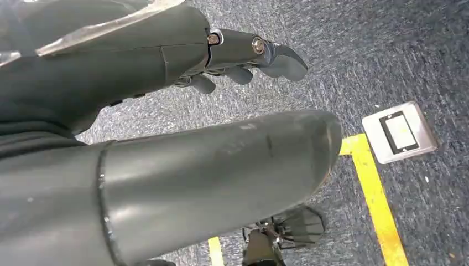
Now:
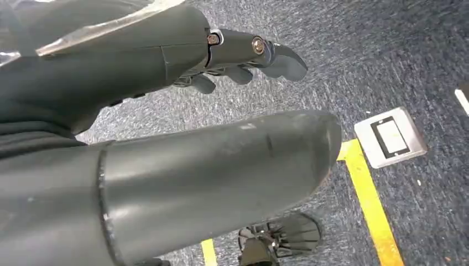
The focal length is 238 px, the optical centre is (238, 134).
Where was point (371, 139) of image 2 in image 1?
[379, 134]
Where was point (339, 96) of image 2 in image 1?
[347, 89]
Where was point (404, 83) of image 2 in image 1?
[416, 77]
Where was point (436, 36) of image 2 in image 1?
[453, 27]
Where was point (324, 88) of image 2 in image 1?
[332, 80]
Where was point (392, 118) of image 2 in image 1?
[402, 113]
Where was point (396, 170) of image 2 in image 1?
[403, 166]
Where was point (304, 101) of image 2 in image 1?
[311, 93]
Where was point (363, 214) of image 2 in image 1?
[368, 209]
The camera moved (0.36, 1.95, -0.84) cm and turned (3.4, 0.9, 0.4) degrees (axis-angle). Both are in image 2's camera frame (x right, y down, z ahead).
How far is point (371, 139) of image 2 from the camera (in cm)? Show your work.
Match in image 1: (379, 134)
Lens distortion: small
With the camera's turn undone = (379, 134) rotated by (-3.4, -0.9, -0.4) degrees = (374, 147)
Disparity in y = 147 - 139 = 8 px, too small to triangulate
Depth: about 59.0 cm
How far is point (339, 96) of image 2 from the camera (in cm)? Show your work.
Match in image 1: (347, 89)
Lens distortion: small
With the camera's turn undone = (347, 89) rotated by (-3.4, -0.9, -0.4) degrees = (341, 103)
Disparity in y = 103 - 96 = 7 px, too small to triangulate
Depth: about 64.1 cm
